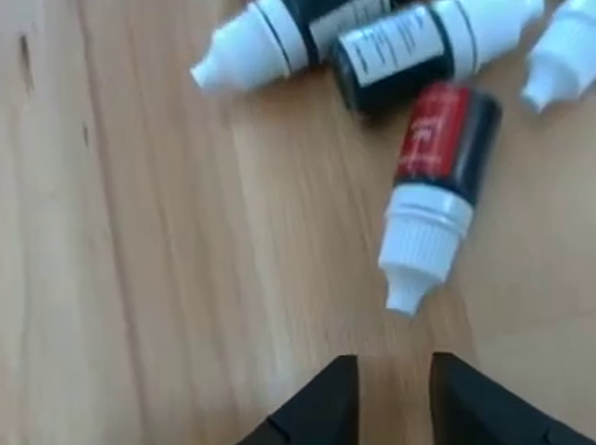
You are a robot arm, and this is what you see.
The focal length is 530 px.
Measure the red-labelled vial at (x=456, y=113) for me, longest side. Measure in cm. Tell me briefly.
Around 4.8 cm, longest side.
